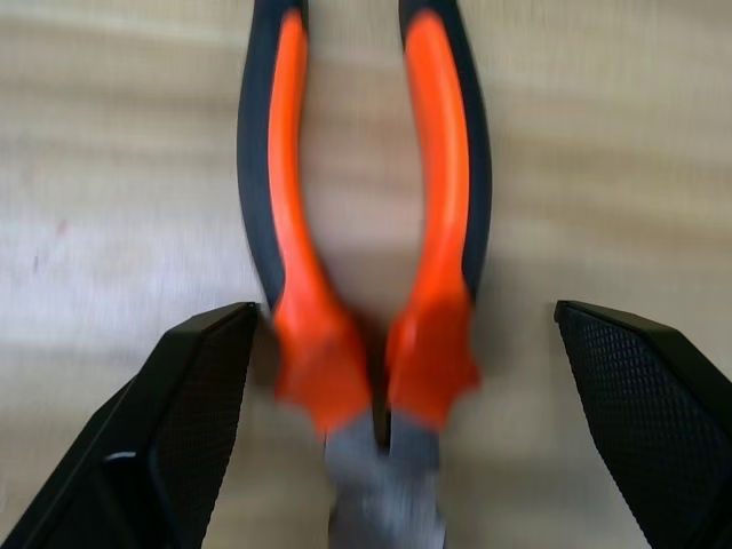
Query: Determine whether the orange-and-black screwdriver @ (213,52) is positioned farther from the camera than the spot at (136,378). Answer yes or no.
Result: not found
Query: How far does the spot at (451,332) lie from the point of view of this shot?
Result: approx. 3.7 inches
